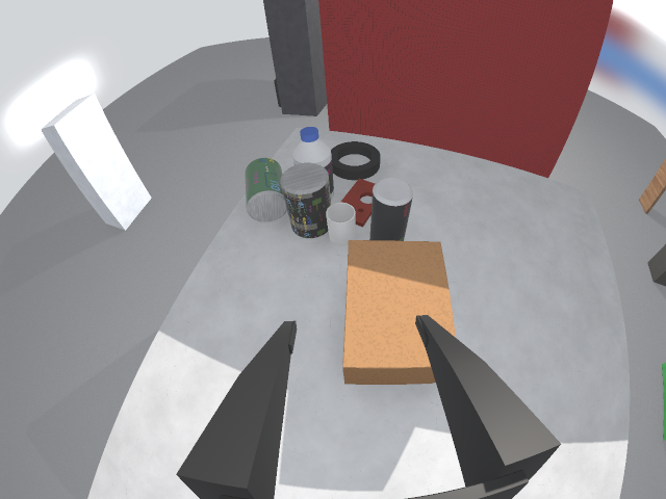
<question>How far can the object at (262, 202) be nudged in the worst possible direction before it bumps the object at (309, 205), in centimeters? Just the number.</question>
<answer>0.6</answer>
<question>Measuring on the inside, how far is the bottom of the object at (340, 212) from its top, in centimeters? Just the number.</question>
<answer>5.6</answer>
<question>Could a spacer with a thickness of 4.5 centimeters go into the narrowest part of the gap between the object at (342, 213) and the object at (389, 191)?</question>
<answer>nope</answer>
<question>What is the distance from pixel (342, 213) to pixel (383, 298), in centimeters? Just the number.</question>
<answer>20.6</answer>
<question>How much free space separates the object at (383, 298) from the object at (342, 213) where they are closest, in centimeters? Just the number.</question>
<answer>6.4</answer>
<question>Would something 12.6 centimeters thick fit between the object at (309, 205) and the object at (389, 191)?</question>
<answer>nope</answer>
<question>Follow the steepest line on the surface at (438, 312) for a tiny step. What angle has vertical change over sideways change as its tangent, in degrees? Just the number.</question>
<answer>0</answer>
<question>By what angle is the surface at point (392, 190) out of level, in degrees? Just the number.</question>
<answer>0</answer>
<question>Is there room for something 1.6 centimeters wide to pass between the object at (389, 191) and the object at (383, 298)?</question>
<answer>yep</answer>
